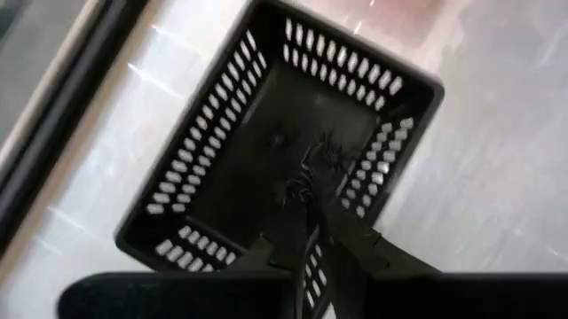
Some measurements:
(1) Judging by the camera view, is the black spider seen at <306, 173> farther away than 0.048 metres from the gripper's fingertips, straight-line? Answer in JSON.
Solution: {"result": true}
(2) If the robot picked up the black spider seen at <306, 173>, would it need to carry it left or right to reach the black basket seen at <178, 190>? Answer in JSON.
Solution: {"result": "left"}
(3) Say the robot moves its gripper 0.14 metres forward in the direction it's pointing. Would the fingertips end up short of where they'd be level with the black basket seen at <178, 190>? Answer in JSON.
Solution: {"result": false}
